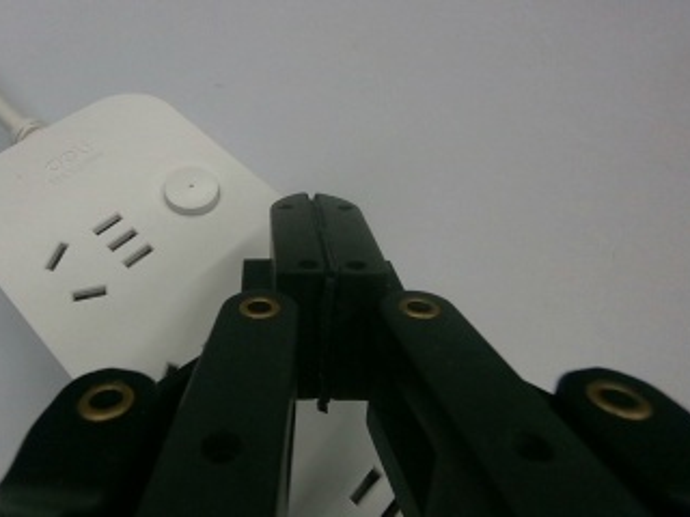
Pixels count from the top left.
Suppose the image were accidentally flipped left-to-right. On which side of centre would the round button @ (x=190, y=192) then be, right or left?
right
Suppose the power strip @ (x=80, y=171) and the round button @ (x=190, y=192) swapped positions. From the camera's view, which side of the power strip @ (x=80, y=171) would the round button @ (x=190, y=192) sit on, left or right?
left
